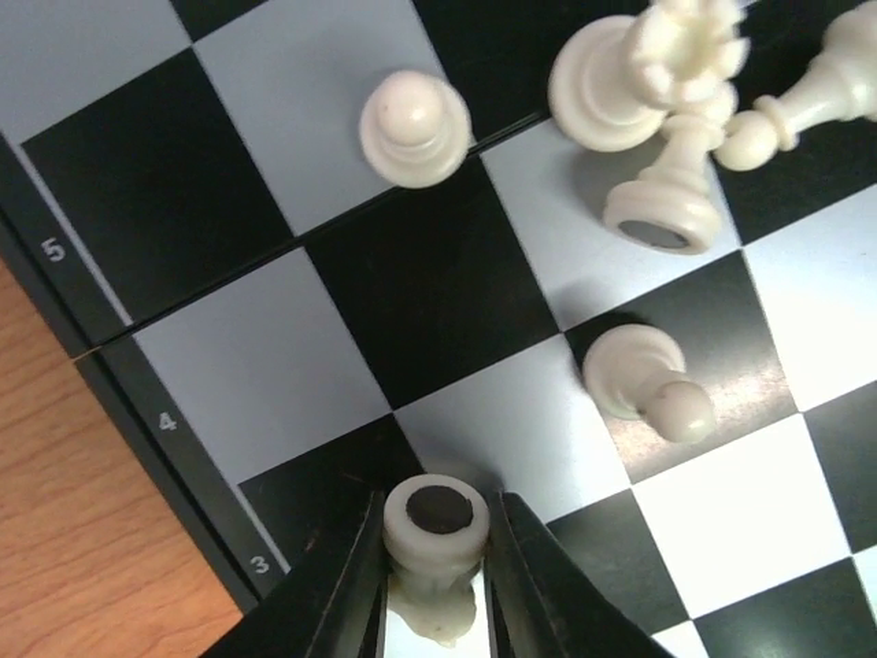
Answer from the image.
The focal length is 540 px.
the white pawn seen at (635, 363) L/R of the fingertips	right
wrist-cam TCP alignment to the black square seen at (428, 277) (cm; count right and down as positive)	(0, -4)
fingertips to the black square seen at (428, 277) along approach axis (cm)	1
